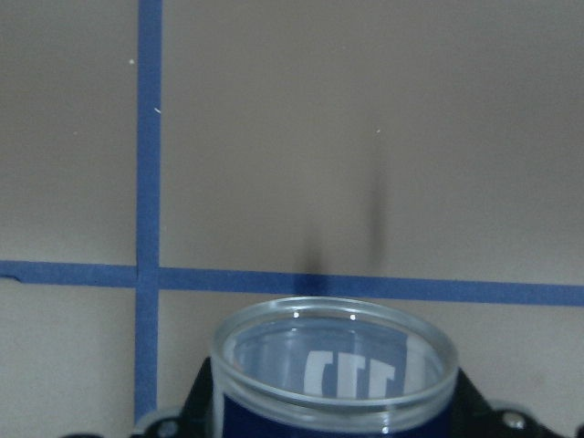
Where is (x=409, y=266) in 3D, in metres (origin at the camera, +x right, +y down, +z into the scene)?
(0.052, 0.021, 0.191)

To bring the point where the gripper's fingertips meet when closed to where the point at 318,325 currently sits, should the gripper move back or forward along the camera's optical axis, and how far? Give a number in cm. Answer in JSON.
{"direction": "forward", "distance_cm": 2.6}

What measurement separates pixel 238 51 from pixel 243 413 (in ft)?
0.465

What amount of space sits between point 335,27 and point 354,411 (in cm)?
15.0

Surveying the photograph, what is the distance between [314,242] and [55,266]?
11.4 cm

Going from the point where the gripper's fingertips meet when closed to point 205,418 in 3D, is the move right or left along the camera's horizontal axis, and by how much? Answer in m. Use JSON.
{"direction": "left", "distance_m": 0.037}

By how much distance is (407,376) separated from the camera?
182 millimetres

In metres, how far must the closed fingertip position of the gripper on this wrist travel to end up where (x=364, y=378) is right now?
0.029

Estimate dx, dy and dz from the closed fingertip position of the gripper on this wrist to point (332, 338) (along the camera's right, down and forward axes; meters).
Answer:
(0.005, -0.006, 0.025)

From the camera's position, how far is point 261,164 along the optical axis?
18.5cm

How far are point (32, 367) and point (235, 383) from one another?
11.2 cm

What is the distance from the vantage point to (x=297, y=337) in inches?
7.25

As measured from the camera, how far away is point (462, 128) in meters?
0.187

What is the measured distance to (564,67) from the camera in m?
0.186

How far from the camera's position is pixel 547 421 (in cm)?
19.9

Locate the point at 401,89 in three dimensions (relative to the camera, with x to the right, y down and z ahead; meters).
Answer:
(0.047, -0.057, 0.184)

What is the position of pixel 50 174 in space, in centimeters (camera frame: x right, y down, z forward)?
(-10.5, -2.0, 18.3)

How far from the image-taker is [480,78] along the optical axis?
7.29 inches

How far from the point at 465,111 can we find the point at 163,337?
167 millimetres

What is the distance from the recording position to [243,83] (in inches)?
7.17

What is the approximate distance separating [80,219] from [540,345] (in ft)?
0.707

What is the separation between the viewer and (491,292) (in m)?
0.193
